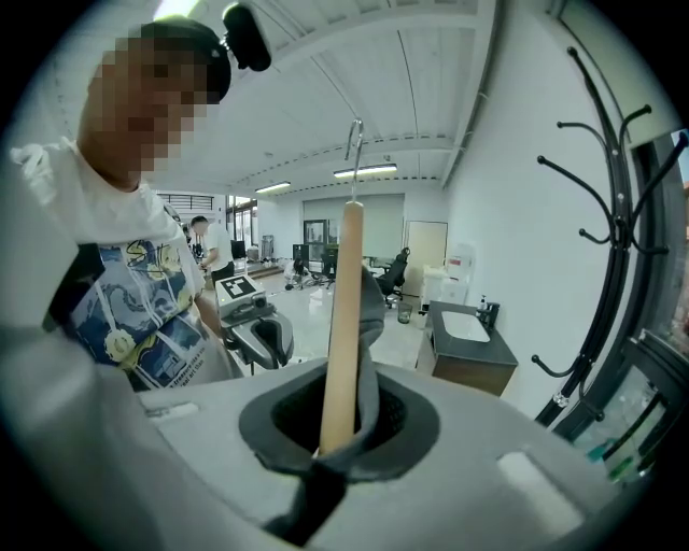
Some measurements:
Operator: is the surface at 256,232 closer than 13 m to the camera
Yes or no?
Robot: Yes
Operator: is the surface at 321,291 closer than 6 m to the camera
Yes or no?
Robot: Yes
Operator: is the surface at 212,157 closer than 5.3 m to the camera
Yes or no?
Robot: Yes
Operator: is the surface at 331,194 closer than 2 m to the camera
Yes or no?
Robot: No
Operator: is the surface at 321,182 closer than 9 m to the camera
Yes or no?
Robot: Yes
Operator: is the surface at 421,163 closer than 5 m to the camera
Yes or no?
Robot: Yes
